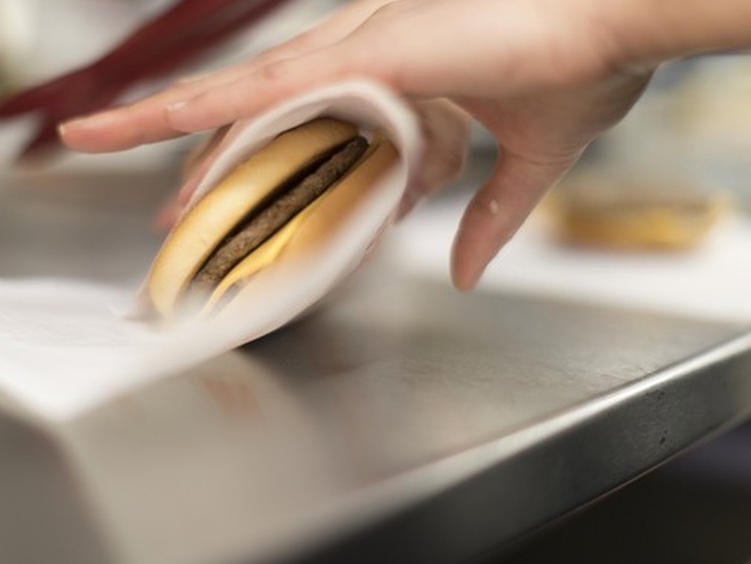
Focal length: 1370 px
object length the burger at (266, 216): 93 mm
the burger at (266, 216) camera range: 448 mm
